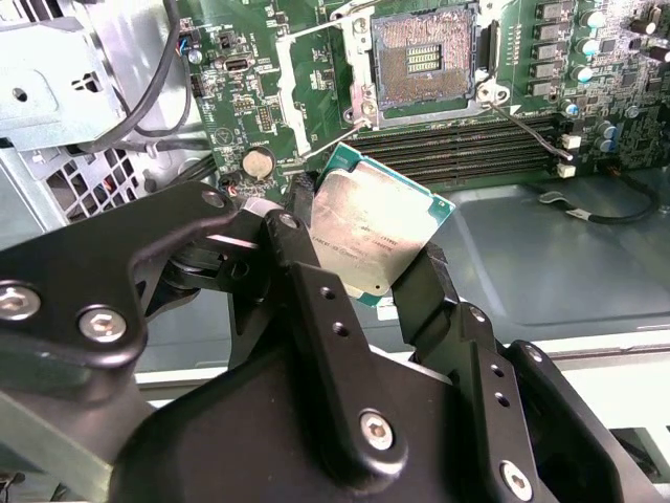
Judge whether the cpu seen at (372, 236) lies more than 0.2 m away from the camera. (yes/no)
no

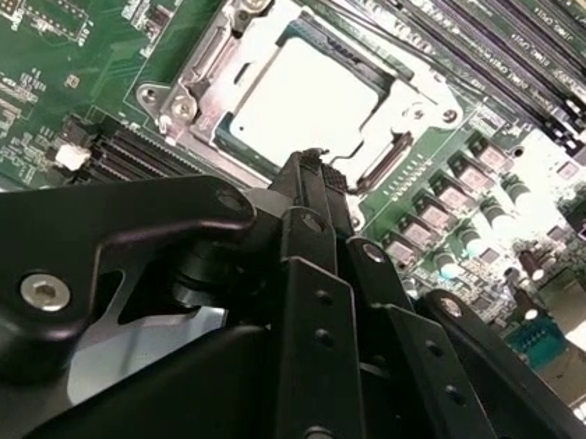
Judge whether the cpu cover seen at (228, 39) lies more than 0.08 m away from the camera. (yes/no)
yes

